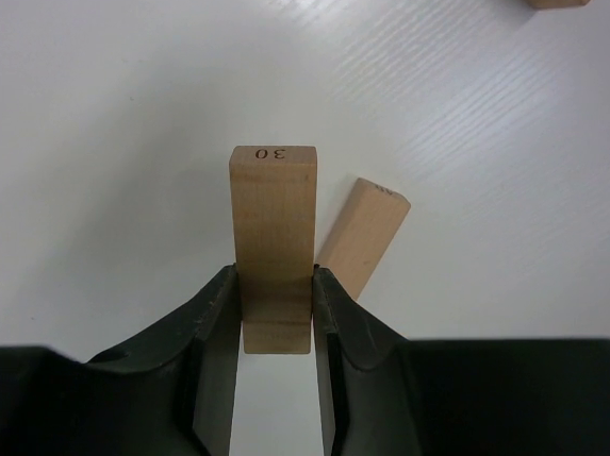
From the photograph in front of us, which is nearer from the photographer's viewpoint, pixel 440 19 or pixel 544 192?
pixel 440 19

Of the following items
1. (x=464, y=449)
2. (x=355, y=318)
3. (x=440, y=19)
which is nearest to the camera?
(x=464, y=449)

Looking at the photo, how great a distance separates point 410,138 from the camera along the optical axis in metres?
0.195

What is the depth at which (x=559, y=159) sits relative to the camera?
0.206 meters

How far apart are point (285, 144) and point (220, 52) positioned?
0.048 meters

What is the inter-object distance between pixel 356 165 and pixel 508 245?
0.097 meters

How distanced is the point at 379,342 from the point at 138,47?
0.156 metres

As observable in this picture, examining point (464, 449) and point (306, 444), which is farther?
point (306, 444)

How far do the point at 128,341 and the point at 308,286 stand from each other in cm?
6.8

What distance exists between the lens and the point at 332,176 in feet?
0.656

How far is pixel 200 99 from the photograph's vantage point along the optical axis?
180mm

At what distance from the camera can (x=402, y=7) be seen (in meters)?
0.172

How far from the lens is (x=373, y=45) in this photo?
0.580 ft

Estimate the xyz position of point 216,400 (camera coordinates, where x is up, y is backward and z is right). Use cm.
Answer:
(-4.0, -9.6, -2.0)

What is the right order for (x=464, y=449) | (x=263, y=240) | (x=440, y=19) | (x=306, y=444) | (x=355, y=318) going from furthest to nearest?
(x=306, y=444)
(x=440, y=19)
(x=263, y=240)
(x=355, y=318)
(x=464, y=449)

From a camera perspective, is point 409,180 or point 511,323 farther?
point 511,323

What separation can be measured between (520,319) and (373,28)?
0.604 ft

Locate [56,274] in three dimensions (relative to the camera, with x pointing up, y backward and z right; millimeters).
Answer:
(-24, -209, -127)

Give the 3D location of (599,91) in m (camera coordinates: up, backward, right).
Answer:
(0.063, -0.193, 0.136)

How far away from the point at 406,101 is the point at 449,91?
0.066ft

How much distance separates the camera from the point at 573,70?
0.618 ft

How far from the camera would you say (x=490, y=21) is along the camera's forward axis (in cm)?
17.7

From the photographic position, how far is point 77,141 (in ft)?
0.598
